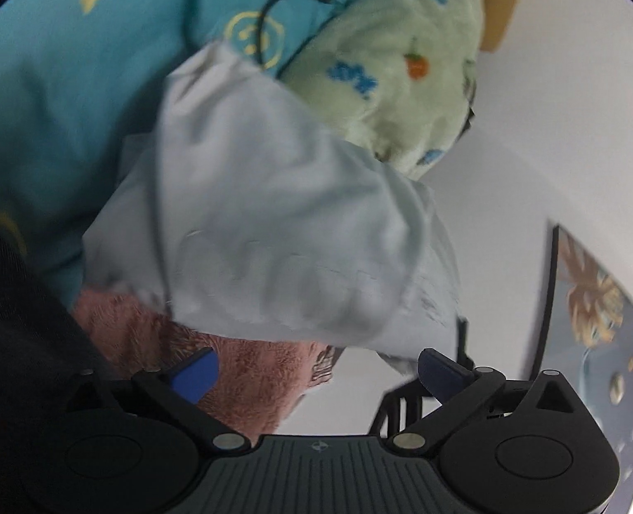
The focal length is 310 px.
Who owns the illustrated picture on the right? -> The photo can't tell me that.
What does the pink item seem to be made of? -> It seems to be made of a soft, fluffy fabric.
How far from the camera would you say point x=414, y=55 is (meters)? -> 0.342 m.
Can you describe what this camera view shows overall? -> A dark two-fingered gripper reaches in from the bottom edge toward a pile of soft fabric items in several colours. The pile sits beside a pale wall, and part of an illustrated picture is visible on the right.
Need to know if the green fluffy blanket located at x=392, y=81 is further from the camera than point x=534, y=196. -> No.
